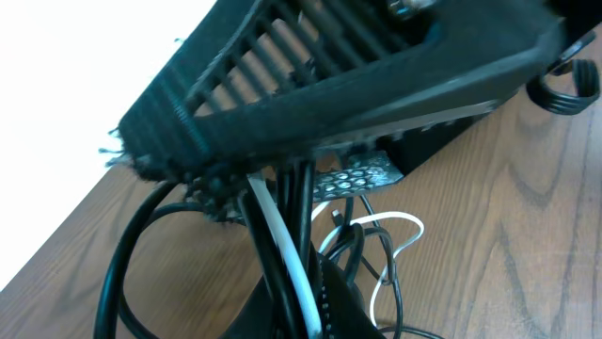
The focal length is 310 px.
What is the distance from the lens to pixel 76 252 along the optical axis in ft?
1.31

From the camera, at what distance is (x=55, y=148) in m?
0.40

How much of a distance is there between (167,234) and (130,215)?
0.247 feet

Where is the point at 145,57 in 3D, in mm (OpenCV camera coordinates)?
(-253, -180, 487)

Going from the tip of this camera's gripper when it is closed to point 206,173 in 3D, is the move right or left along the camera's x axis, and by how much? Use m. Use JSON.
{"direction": "left", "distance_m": 0.018}

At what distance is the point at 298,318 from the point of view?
0.07 m

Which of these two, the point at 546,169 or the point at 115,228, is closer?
the point at 546,169

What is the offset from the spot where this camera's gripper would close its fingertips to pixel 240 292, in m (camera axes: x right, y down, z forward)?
(-0.067, 0.099, 0.236)

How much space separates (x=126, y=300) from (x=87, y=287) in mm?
62

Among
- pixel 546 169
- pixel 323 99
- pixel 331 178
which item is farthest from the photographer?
pixel 546 169

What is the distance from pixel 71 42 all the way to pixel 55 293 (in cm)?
31.6

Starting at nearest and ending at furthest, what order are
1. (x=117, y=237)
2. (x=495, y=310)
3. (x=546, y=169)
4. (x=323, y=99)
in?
(x=323, y=99) → (x=495, y=310) → (x=546, y=169) → (x=117, y=237)

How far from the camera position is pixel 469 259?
0.31m

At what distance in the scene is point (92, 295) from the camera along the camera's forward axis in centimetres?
36.1

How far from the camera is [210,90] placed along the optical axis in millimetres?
61

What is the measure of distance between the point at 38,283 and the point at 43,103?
0.751 ft

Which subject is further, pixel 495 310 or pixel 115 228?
pixel 115 228

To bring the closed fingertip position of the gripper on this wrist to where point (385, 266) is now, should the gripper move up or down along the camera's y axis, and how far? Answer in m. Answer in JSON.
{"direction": "down", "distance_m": 0.067}

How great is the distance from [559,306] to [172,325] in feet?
1.23

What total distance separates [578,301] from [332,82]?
0.35 m

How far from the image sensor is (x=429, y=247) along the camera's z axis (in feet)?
1.05

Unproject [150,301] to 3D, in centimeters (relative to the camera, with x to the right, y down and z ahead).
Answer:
(-17.3, 15.0, 34.4)

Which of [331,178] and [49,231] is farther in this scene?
[49,231]

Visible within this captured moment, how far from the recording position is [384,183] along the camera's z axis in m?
0.12

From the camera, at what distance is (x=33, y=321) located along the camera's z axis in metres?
0.36

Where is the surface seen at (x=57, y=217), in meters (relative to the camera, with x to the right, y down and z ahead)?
(-0.347, 0.067, 0.427)

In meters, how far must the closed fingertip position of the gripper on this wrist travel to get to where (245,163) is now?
0.05
